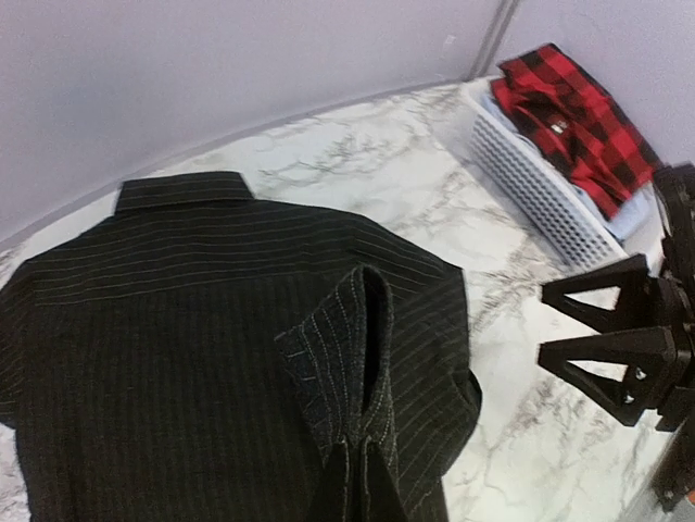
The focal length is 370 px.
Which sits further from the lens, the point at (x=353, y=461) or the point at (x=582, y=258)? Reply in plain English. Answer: The more distant is the point at (x=582, y=258).
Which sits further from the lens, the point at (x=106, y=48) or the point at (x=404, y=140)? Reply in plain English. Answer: The more distant is the point at (x=404, y=140).
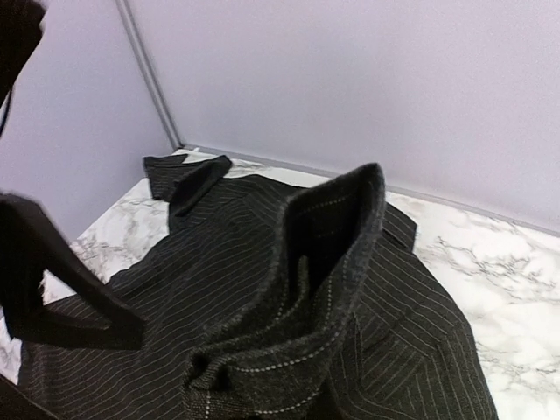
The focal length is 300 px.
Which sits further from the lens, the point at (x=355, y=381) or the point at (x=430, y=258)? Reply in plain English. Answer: The more distant is the point at (x=430, y=258).
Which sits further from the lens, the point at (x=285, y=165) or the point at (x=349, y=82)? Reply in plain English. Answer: The more distant is the point at (x=285, y=165).
